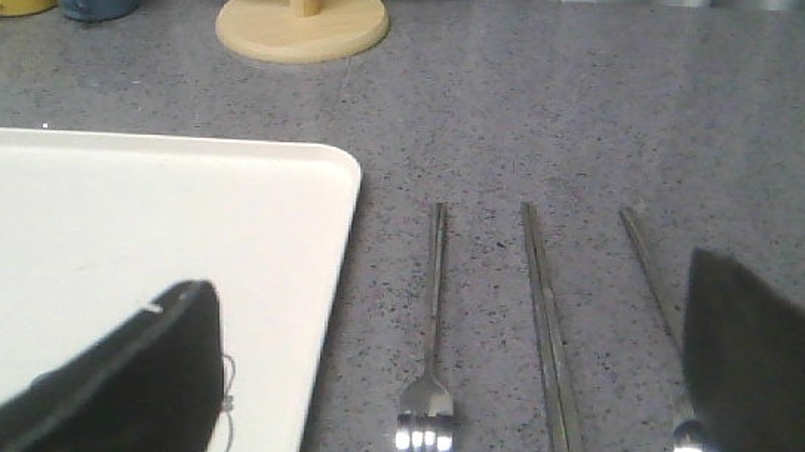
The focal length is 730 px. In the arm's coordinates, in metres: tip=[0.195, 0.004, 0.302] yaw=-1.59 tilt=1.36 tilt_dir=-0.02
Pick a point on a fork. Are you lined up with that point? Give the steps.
Fork: pixel (424, 420)
Going straight down, the gripper lands: below the picture
Offset right in the picture: about -0.016 m
Offset up in the picture: about 0.124 m
Picture right, in the arm's axes = (cos(yaw), sin(yaw)) = (cos(-1.59), sin(-1.59)) = (-0.019, -1.000)
Picture up, in the arm's axes = (-sin(yaw), cos(yaw)) = (1.000, -0.019)
Move = offset right * picture right + offset up * picture up = -0.016 * (-0.019, -1.000) + 0.124 * (1.000, -0.019) = (0.124, 0.014) m
Target = tip + move = (0.195, 0.004) + (0.124, 0.014) = (0.319, 0.018) m
Distance to move = sqrt(0.124^2 + 0.014^2) = 0.125 m
Lined up (within 0.02 m)? 0.125 >= 0.02, so no
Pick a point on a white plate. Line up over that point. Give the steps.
White plate: pixel (91, 220)
Going straight down, the gripper lands: below the picture
Offset right in the picture: about -0.212 m
Offset up in the picture: about 0.250 m
Picture right, in the arm's axes = (cos(yaw), sin(yaw)) = (cos(-1.59), sin(-1.59)) = (-0.019, -1.000)
Picture up, in the arm's axes = (-sin(yaw), cos(yaw)) = (1.000, -0.019)
Move = offset right * picture right + offset up * picture up = -0.212 * (-0.019, -1.000) + 0.250 * (1.000, -0.019) = (0.254, 0.207) m
Target = tip + move = (0.195, 0.004) + (0.254, 0.207) = (0.449, 0.211) m
Distance to move = sqrt(0.254^2 + 0.207^2) = 0.328 m
Lined up to begin with (within 0.02 m)? 0.328 >= 0.02, so no
